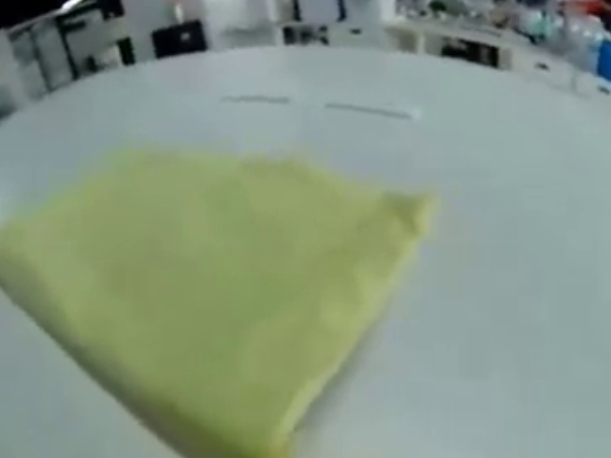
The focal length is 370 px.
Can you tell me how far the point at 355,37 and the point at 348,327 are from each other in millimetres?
2404

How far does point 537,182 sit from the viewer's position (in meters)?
0.30

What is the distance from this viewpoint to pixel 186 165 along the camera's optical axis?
34.4 cm

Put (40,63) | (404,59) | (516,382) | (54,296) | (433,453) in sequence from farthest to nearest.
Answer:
(40,63), (404,59), (54,296), (516,382), (433,453)

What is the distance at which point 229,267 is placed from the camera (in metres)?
0.21

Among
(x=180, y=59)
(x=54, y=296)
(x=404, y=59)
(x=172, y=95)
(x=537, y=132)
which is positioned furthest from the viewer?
(x=180, y=59)

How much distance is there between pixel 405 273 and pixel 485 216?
9.8 centimetres

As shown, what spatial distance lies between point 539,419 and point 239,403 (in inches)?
5.43

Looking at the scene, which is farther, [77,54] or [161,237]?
[77,54]

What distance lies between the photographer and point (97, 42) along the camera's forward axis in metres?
4.63

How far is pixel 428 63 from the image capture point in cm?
78.5

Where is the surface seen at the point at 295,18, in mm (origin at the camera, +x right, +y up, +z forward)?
(-21, 1556, 2342)

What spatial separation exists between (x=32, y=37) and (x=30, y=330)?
6.21 m

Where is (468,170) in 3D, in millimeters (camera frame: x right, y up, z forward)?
(150, 60, 313)

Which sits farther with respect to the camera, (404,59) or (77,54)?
(77,54)

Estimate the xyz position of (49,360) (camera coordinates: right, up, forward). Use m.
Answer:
(-0.145, -0.069, 0.159)

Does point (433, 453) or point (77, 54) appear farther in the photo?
point (77, 54)

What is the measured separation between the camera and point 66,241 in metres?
0.26

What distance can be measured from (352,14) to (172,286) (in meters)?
2.41

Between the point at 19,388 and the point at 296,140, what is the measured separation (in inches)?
12.90

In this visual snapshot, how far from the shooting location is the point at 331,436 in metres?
0.13

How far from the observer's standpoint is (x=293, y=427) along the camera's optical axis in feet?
0.42

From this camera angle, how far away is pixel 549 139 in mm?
406
